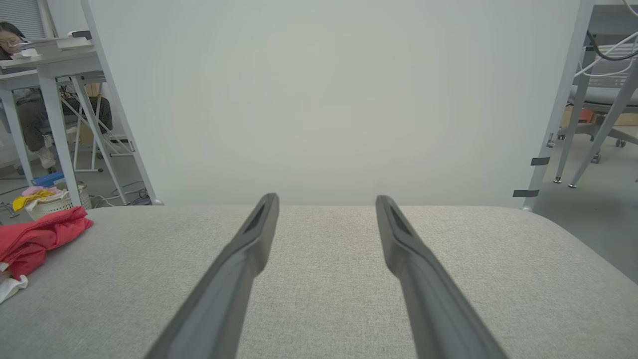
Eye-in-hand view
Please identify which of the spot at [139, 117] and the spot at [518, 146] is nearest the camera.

The spot at [518, 146]

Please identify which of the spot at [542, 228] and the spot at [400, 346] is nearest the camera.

The spot at [400, 346]

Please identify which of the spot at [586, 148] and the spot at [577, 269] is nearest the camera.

The spot at [577, 269]

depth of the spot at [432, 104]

23.6 inches

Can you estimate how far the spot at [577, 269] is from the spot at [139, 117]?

41.2 inches

